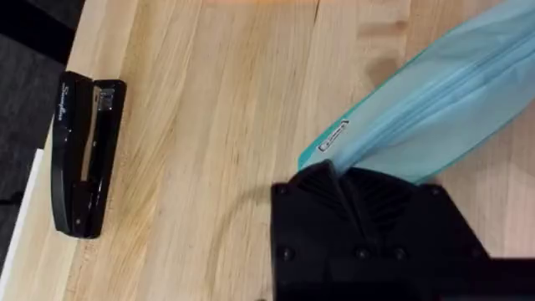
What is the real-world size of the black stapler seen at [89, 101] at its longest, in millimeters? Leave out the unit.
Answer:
165
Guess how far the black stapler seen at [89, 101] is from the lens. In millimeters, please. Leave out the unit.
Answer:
328
